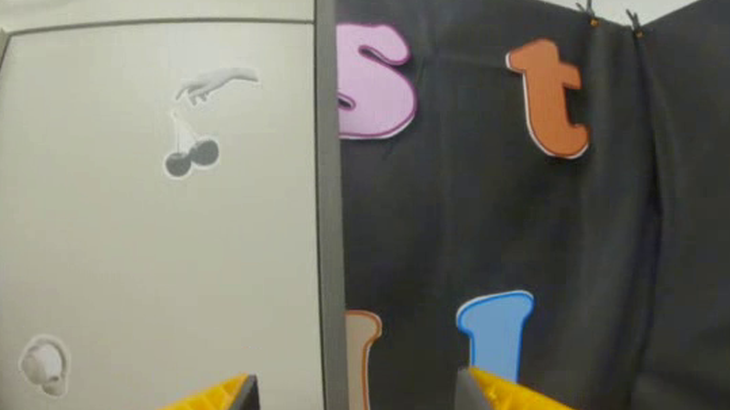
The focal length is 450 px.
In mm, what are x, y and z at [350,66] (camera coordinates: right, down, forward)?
(-23, -255, 674)

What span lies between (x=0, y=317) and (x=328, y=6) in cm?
36.4

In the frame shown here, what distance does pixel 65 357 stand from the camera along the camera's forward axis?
8.78 inches

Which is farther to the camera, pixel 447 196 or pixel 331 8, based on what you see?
pixel 447 196

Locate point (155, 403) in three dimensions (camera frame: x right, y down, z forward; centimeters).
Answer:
(-13.7, 15.0, 23.5)

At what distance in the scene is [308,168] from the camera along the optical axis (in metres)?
0.28

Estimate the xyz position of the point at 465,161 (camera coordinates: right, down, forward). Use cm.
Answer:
(16.5, -8.0, 69.6)

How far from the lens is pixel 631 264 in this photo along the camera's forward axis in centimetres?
72.3

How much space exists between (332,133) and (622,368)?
0.82m

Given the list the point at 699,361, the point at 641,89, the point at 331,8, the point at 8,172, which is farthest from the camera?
the point at 641,89

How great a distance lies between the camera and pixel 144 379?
0.24 metres

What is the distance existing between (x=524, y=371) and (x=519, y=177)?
395 mm

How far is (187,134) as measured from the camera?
267 mm

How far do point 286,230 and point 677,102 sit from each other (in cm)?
89.3

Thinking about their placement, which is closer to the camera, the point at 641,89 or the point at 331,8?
the point at 331,8

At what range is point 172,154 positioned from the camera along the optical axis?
0.861 ft

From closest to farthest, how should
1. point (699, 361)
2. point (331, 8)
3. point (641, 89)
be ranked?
point (331, 8), point (699, 361), point (641, 89)

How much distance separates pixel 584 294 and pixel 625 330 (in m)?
0.14

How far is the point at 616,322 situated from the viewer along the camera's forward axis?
71.2cm

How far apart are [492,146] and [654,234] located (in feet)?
1.37

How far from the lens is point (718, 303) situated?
0.60m

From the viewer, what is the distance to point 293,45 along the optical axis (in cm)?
29.7
